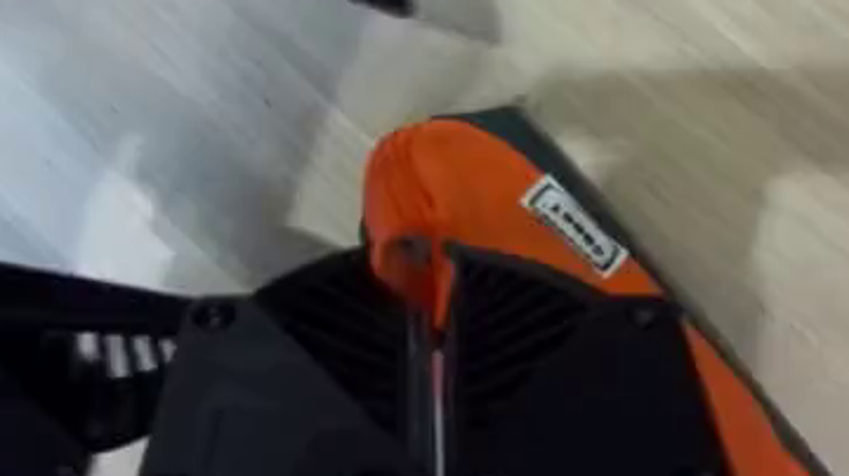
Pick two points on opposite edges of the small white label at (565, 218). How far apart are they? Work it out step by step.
Actual size ≈ 3.5 cm
Edges: (534, 187), (616, 269)
Apparent size = √((616 - 534)² + (269 - 187)²) = 116 px
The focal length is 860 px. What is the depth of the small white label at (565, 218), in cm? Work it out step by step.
Depth = focal length × actual size / apparent size = 860 × 3.5 / 116 = 25.9 cm
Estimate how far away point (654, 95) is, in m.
0.318
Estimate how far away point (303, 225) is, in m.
0.348
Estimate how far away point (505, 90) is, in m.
0.329
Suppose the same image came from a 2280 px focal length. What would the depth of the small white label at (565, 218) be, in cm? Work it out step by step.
Depth = focal length × actual size / apparent size = 2280 × 3.5 / 116 = 68.8 cm
